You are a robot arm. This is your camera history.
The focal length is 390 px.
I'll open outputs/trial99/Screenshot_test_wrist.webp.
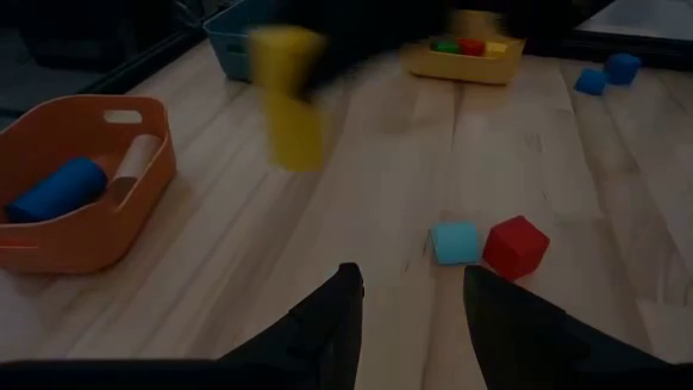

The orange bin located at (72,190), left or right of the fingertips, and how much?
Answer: Maybe 24.5 centimetres left.
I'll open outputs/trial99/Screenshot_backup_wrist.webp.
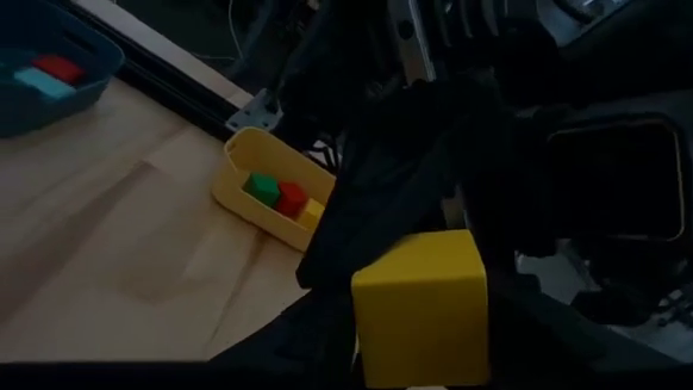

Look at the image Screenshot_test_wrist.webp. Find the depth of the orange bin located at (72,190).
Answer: About 28.7 centimetres from the camera.
